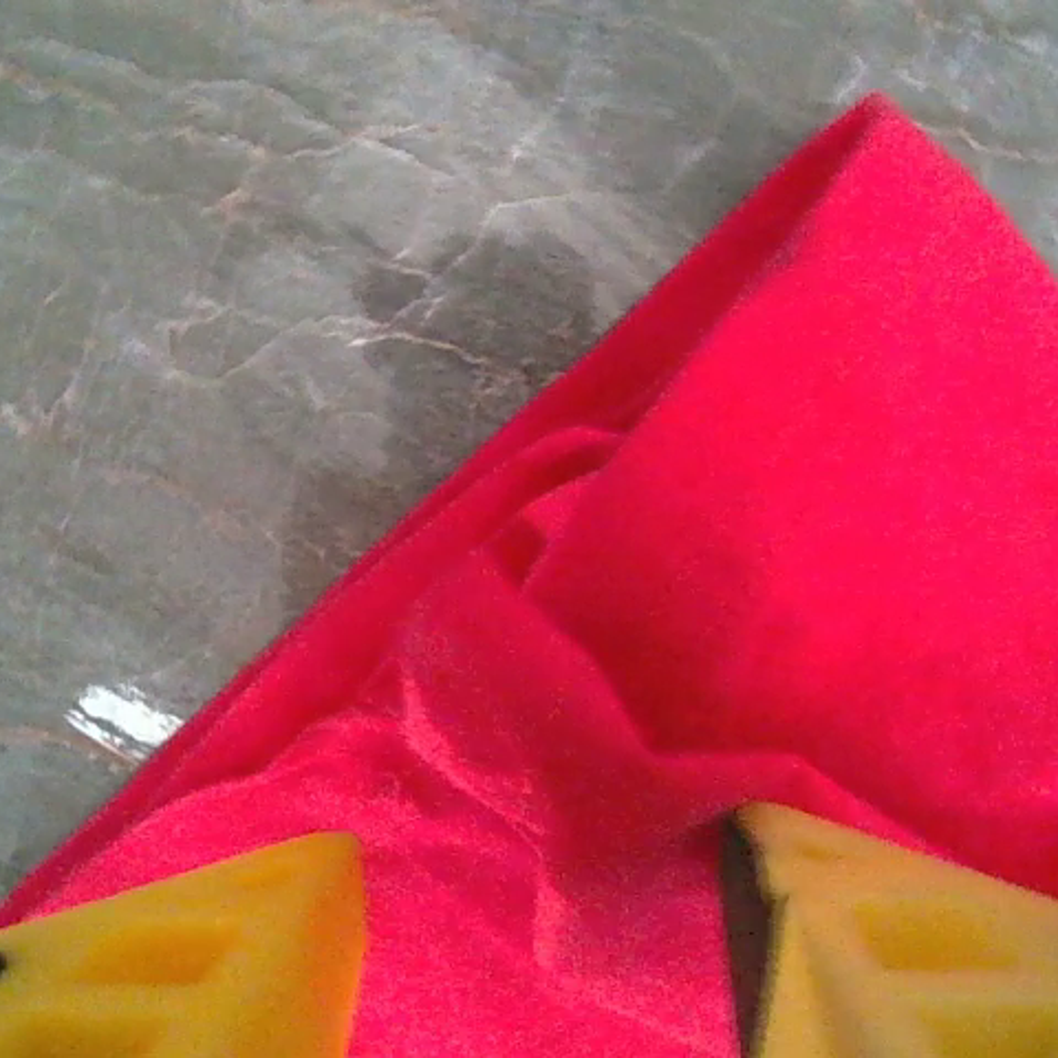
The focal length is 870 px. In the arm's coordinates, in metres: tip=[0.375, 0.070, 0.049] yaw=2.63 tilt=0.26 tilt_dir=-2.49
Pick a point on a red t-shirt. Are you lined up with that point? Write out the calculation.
Red t-shirt: at (891, 441)
Spot straight below the gripper: (535, 835)
Offset right in the image ≈ 0.044 m
Offset up in the image ≈ 0.042 m
Image right, in the arm's axes = (cos(yaw), sin(yaw)) = (cos(2.63), sin(2.63)) = (-0.872, 0.490)
Image up, in the arm's axes = (-sin(yaw), cos(yaw)) = (-0.490, -0.872)
Move = offset right * image right + offset up * image up = 0.044 * (-0.872, 0.490) + 0.042 * (-0.490, -0.872) = (-0.059, -0.015) m
New position = tip + move = (0.375, 0.070) + (-0.059, -0.015) = (0.316, 0.055) m
Length of the move = sqrt((-0.059)^2 + (-0.015)^2) = 0.061 m
Lined up (within 0.02 m)? 0.061 >= 0.02, so no
